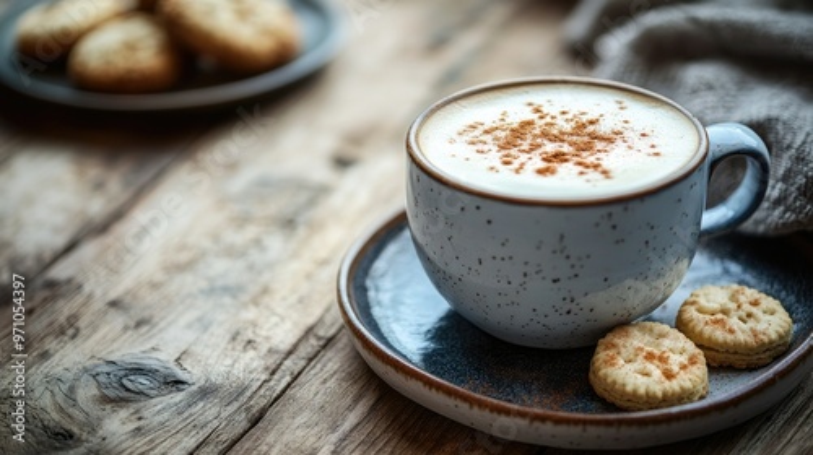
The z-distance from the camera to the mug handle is 53.7cm.
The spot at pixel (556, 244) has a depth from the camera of 47.3cm.
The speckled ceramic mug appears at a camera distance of 46.5cm.
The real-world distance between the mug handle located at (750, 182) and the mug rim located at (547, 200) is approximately 10.8cm.
